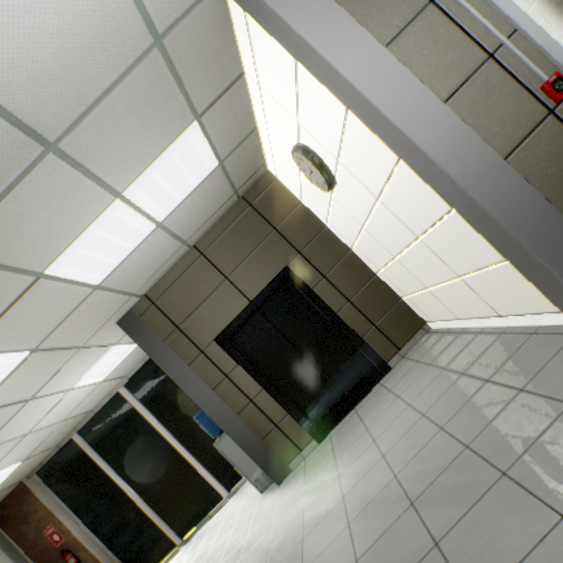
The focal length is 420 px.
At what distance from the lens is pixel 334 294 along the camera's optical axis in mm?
5966

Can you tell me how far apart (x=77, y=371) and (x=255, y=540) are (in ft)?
12.1

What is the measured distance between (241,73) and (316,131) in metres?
0.93

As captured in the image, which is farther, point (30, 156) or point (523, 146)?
point (30, 156)

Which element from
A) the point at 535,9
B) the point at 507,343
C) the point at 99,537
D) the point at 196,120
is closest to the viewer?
the point at 507,343

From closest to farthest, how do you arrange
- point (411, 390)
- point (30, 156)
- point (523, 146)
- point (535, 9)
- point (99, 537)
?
point (523, 146) → point (30, 156) → point (411, 390) → point (535, 9) → point (99, 537)

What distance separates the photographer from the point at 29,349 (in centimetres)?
470

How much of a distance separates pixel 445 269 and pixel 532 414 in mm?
1755

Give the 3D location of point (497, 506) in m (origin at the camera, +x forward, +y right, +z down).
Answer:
(1.85, 1.03, 1.08)

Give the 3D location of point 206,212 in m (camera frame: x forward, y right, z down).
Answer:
(5.66, -0.98, -0.89)

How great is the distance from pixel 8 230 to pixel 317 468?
12.8ft

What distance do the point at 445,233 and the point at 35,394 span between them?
223 inches

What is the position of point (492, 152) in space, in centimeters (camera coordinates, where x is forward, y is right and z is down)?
(249, 126, -76)

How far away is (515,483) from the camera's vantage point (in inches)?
74.1

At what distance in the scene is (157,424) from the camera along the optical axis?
8680 millimetres

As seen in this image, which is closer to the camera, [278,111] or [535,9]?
[278,111]

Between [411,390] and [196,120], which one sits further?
[411,390]

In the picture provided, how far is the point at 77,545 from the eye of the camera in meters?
8.37

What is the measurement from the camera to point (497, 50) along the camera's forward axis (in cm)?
260

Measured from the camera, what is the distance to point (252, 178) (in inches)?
238

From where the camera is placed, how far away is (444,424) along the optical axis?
9.90 feet

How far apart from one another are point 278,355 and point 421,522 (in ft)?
12.8

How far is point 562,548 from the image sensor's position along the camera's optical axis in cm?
141
